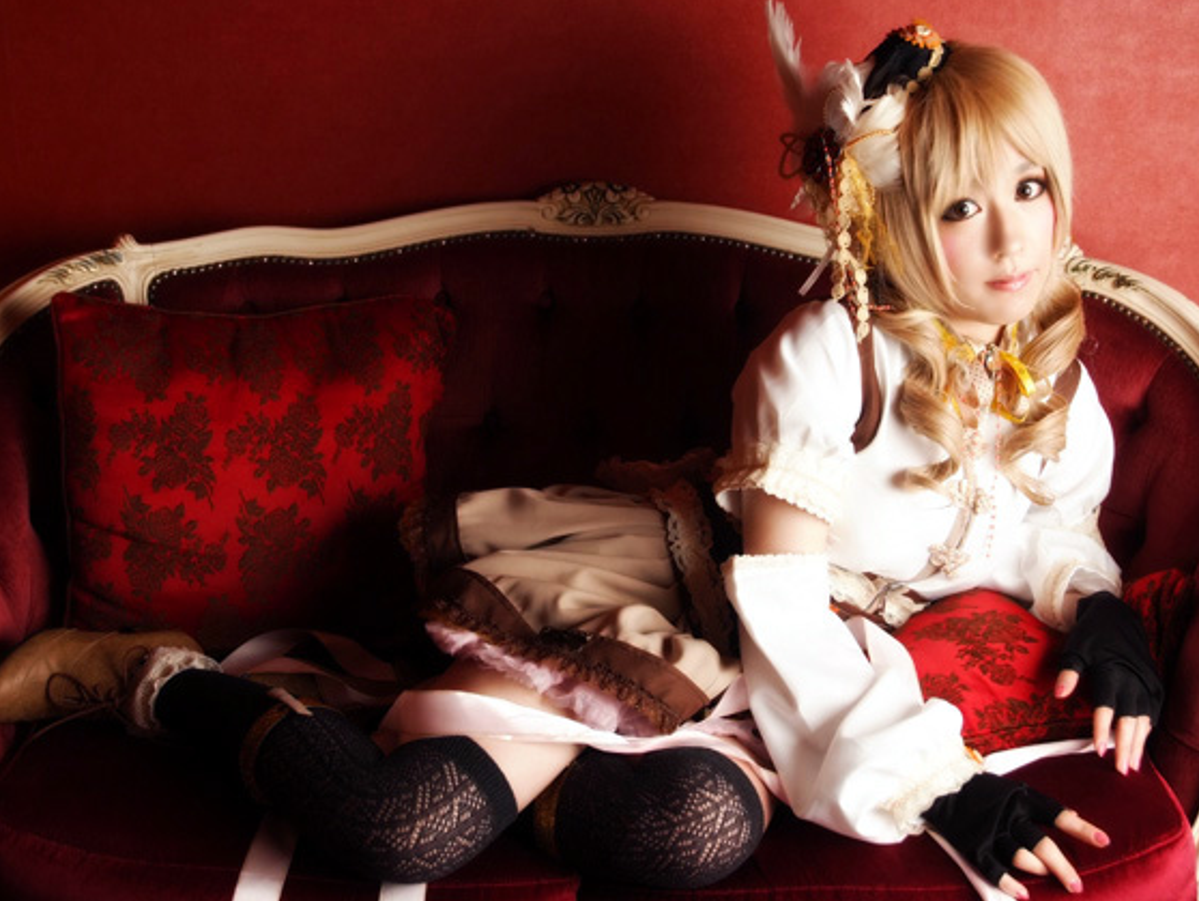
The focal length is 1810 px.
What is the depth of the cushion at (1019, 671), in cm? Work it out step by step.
Opposite edges: (899, 640), (1193, 585)
Actual span ≈ 32.1 cm
Span in pixels = √((1193 − 899)² + (640 − 585)²) = 299 px
Distance = focal length × actual span / span in pixels = 1810 × 32.1 / 299 = 194.3 cm
